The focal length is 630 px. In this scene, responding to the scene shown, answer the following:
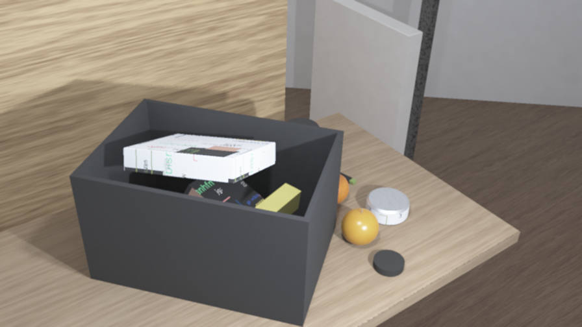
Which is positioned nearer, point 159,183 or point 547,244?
point 159,183

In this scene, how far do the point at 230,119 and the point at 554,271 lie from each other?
184.7 centimetres

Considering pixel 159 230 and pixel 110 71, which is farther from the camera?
pixel 110 71

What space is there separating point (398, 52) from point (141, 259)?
64.87 inches

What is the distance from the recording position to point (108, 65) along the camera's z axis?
56.36 inches

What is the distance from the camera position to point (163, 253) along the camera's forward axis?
1.014m

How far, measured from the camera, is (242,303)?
103.0cm

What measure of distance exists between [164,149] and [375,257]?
42.5 cm

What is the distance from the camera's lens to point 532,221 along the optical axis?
275.3 cm

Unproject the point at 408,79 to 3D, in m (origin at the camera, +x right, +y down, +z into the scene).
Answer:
(0.462, -0.330, 2.480)

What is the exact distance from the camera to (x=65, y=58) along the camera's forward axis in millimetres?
1363

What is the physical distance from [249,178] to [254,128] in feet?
0.375

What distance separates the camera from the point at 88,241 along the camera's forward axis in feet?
3.434

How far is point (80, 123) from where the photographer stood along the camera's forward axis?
1.458 meters

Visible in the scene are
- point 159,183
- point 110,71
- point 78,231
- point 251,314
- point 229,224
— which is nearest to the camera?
point 229,224

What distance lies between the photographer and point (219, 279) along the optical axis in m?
1.013

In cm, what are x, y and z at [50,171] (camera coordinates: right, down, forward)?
(-56.0, 1.9, 147.2)
